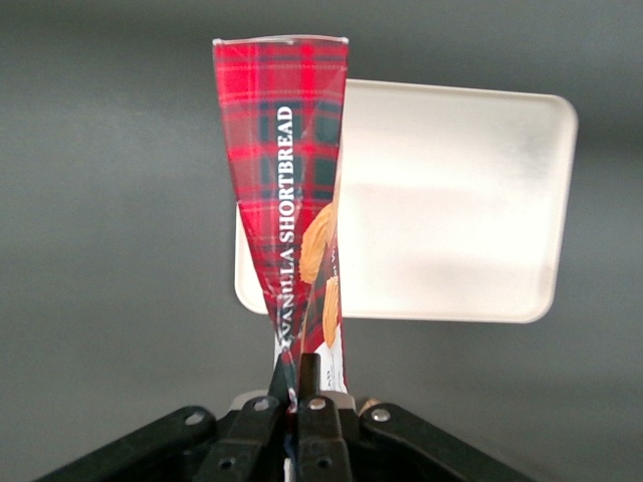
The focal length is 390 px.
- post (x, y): Not in this picture
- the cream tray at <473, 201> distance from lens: 45.7 cm
